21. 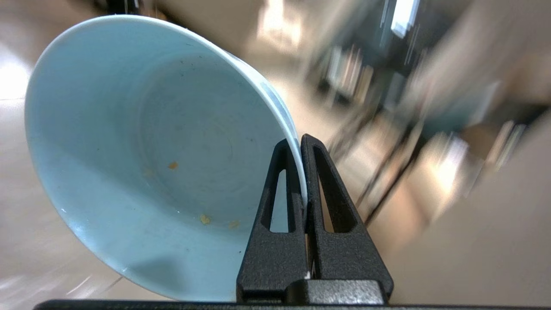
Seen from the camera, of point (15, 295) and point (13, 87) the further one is point (13, 87).
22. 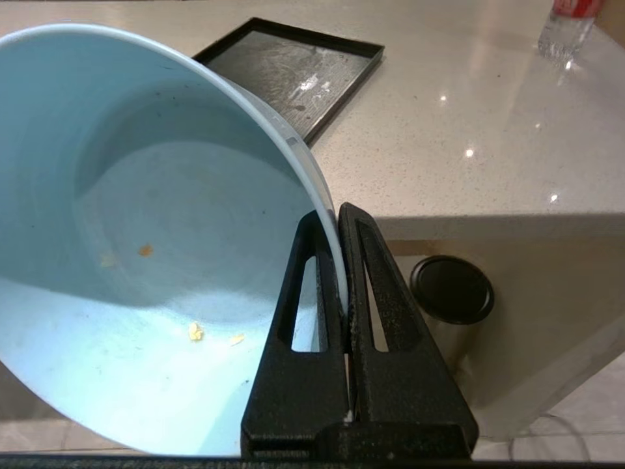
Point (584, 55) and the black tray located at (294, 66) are 19.1 inches apart.
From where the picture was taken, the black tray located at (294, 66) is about 25.0 inches away.
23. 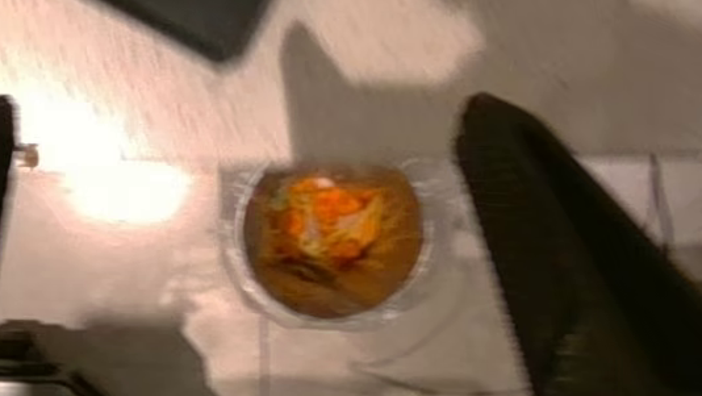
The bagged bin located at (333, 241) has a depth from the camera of 44.1 inches.
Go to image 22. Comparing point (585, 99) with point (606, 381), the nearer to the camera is point (585, 99).
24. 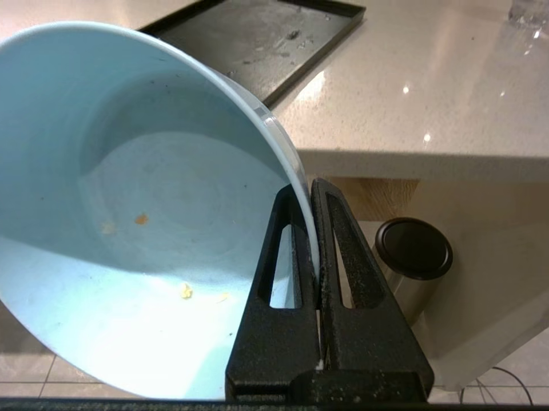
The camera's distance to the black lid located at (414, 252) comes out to 37.9 inches.
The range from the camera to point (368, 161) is 15.6 inches.
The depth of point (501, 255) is 31.8 inches.
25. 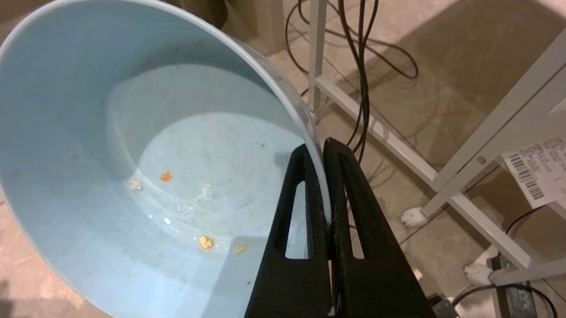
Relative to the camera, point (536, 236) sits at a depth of 28.1 inches.
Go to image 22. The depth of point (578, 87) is 24.8 inches.
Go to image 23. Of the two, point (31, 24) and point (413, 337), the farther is point (413, 337).
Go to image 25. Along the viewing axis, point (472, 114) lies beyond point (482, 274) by 7.9 inches.
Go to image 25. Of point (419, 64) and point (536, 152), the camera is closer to point (536, 152).
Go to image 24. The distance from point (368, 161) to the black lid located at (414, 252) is 25.5 inches.
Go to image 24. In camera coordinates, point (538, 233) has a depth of 27.7 inches.
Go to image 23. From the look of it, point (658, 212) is 49.5 inches from the camera.
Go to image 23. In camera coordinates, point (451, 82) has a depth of 13.7 inches.
